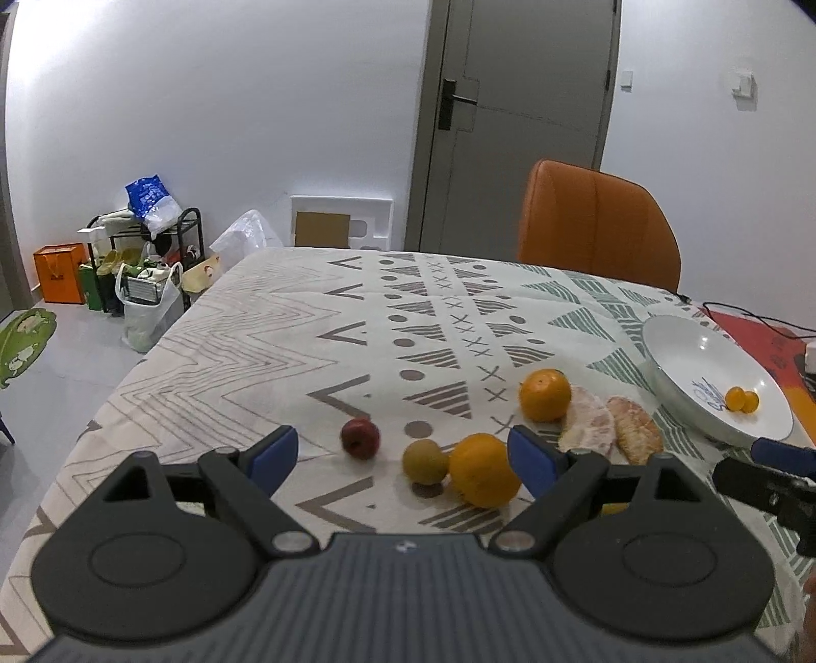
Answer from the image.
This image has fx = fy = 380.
[request] Of the small orange fruit located at 545,394 and the small red fruit located at 358,436, which object has the smaller physical size?
[reply] The small red fruit.
[request] From the camera's view, to reach the small red fruit located at 358,436, which way must the white plate located at 701,362 travel horizontally?
[reply] Left.
[request] From the camera's view, to reach the white plate located at 701,362, which way must the small orange fruit located at 545,394 travel horizontally?
[reply] Right.
[request] To bring the white plate located at 701,362 to the round brownish-green fruit located at 423,459, is the motion to the right or to the left in the image?
[reply] Left.
